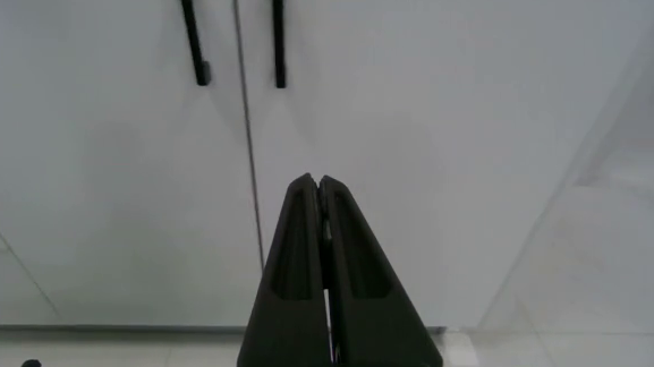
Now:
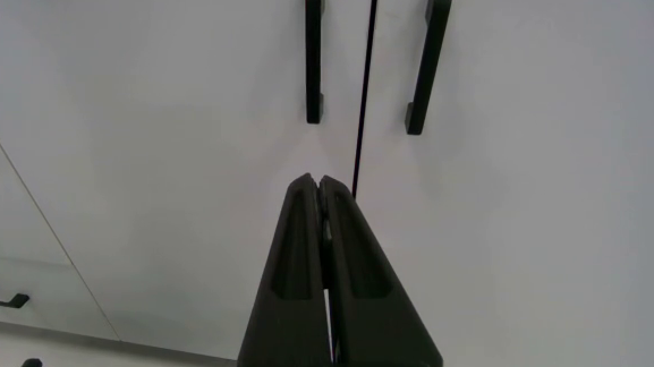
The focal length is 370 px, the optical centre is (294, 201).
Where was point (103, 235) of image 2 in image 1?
[36, 212]
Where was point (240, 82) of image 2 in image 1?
[140, 55]
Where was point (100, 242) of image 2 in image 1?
[34, 221]
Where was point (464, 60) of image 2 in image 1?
[308, 25]
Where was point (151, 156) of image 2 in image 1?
[71, 130]
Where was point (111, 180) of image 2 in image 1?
[37, 156]
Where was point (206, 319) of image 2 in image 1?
[145, 288]
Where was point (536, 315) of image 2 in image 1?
[417, 241]
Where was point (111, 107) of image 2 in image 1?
[29, 85]
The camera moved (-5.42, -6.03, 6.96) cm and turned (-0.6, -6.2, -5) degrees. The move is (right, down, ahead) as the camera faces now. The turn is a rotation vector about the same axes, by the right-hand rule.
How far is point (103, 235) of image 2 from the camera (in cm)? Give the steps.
Match in image 1: (36, 212)
Lens distortion: small
Corrected for the turn = (36, 212) rotated by (0.6, 6.2, 5) degrees = (92, 188)
Parallax in y = 188 - 235 = -47 px
Pixels from centre = 188 - 201 = -13 px
Depth = (focal length · move down - pixels from centre · move ahead) / parallax = (370 · (-6.03) - (-13) · 6.96) / (-47) = (-2231.1 - (-90.48)) / (-47) = -2140.62 / (-47) = 45.5 cm
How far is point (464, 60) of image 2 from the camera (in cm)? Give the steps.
Match in image 1: (308, 25)
Lens distortion: small
Corrected for the turn = (308, 25) rotated by (0.6, 6.2, 5) degrees = (364, 22)
Parallax in x = 364 - 464 = -100 px
Pixels from centre = 364 - 294 = 70 px
Depth = (focal length · move right - pixels from centre · move ahead) / parallax = (370 · (-5.42) - 70 · 6.96) / (-100) = (-2005.4 - 487.2) / (-100) = -2492.6 / (-100) = 24.9 cm
